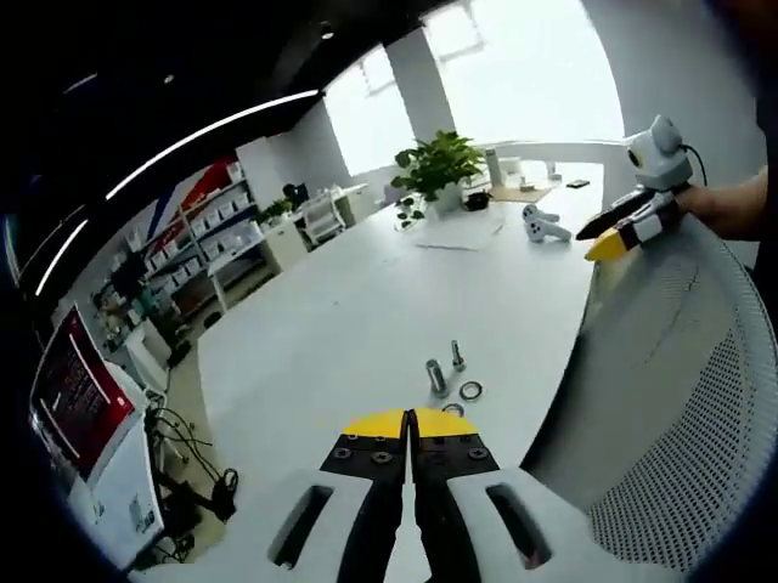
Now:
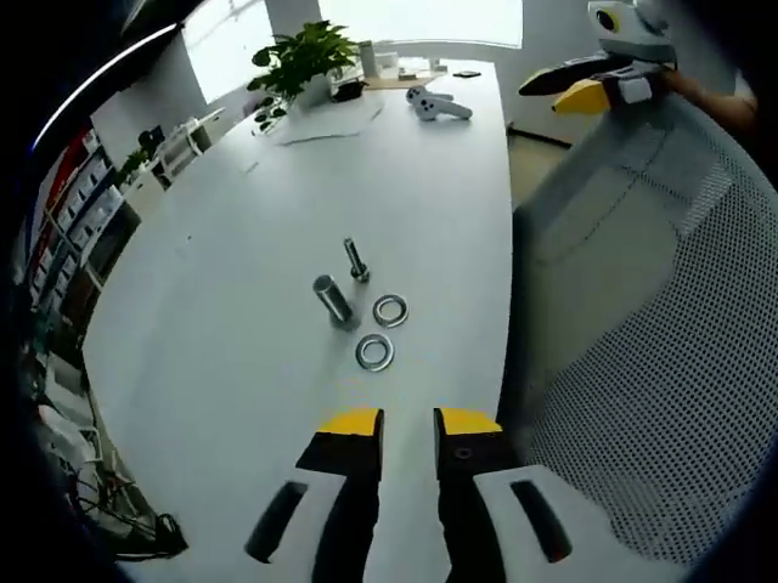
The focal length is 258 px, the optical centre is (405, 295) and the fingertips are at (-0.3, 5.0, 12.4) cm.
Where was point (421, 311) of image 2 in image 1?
[491, 395]
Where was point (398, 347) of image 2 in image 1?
[469, 415]
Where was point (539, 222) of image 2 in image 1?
[598, 342]
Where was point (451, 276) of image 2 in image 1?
[519, 376]
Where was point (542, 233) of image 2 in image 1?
[600, 352]
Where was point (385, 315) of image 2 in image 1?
[467, 393]
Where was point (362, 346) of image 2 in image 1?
[446, 409]
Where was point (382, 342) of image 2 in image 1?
[460, 409]
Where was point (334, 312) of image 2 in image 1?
[435, 384]
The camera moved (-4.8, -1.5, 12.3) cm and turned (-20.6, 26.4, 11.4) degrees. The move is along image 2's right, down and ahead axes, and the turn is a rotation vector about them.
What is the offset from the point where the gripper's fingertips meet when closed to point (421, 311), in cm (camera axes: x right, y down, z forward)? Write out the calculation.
Match in image 1: (491, 395)
Lens distortion: too large to triangulate
Depth ≈ 25.8 cm
Right of the camera = (x - centre x) * depth / focal length = (421 - 405) * 25.8 / 258 = 1.6 cm
Down from the camera = (y - centre y) * depth / focal length = (311 - 295) * 25.8 / 258 = 1.6 cm
Offset = (right, down, depth) - fingertips = (1.6, 1.6, 25.8) - (-0.3, 5.0, 12.4) = (1.9, -3.4, 13.4) cm
Would closing now pinch that exact spot? no
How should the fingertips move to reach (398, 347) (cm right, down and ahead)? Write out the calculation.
Match in image 1: (469, 415)
Lens distortion: too large to triangulate
Depth ≈ 24.1 cm
Right of the camera = (x - centre x) * depth / focal length = (398 - 405) * 24.1 / 258 = -0.7 cm
Down from the camera = (y - centre y) * depth / focal length = (347 - 295) * 24.1 / 258 = 4.9 cm
Offset = (right, down, depth) - fingertips = (-0.7, 4.9, 24.1) - (-0.3, 5.0, 12.4) = (-0.4, -0.1, 11.7) cm
Would closing now pinch that exact spot? no
